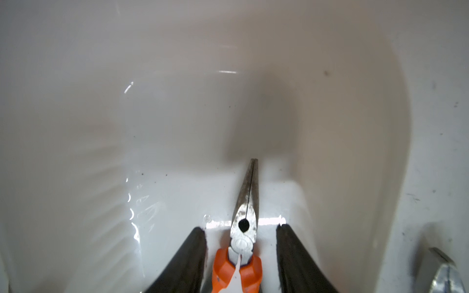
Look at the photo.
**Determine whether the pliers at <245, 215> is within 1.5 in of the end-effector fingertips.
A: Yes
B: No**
A

